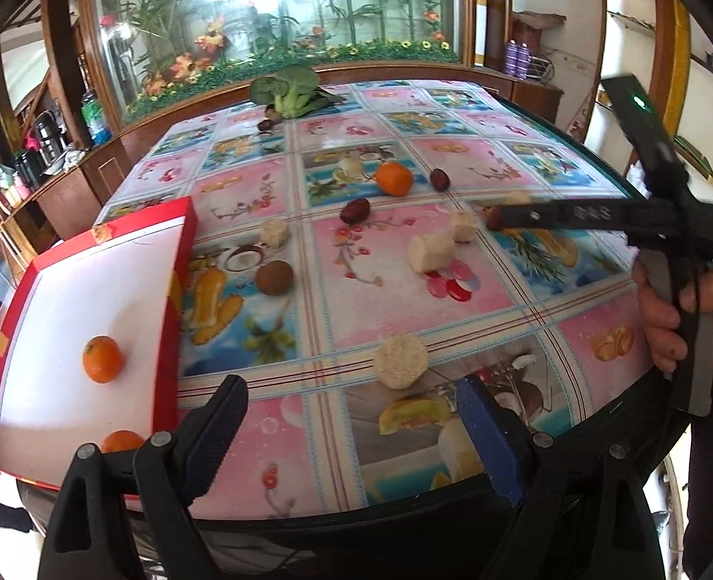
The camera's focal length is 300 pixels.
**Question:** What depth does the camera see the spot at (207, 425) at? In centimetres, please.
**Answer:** About 7.3 cm.

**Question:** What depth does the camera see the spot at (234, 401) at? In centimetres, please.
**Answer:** About 8.9 cm.

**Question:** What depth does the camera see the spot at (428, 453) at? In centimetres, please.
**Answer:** About 12.5 cm.

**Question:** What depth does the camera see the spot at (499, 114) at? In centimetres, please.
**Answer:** About 48.1 cm.

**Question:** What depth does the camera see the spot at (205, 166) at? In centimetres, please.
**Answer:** About 35.7 cm.

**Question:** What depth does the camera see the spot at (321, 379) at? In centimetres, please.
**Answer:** About 15.6 cm.

